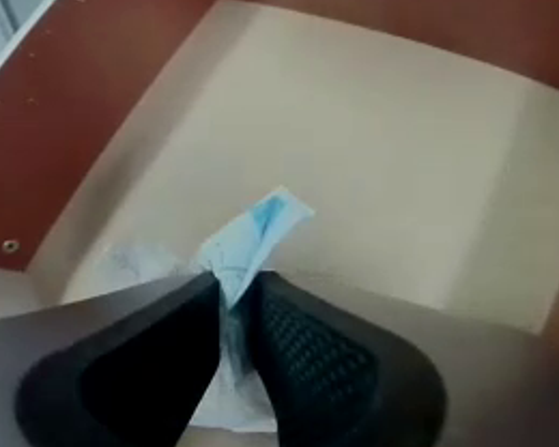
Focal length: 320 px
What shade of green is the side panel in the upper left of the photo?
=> It is reddish-brown, not green.
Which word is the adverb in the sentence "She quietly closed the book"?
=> The word "quietly".
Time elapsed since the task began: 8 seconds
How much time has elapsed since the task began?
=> 8 seconds have elapsed since the task began.
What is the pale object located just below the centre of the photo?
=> It is a crumpled piece of thin white and light blue material.
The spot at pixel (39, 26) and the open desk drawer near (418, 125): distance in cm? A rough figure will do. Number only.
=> 21
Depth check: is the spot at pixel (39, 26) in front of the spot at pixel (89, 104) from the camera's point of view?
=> Yes
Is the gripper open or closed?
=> Closed, around an item.
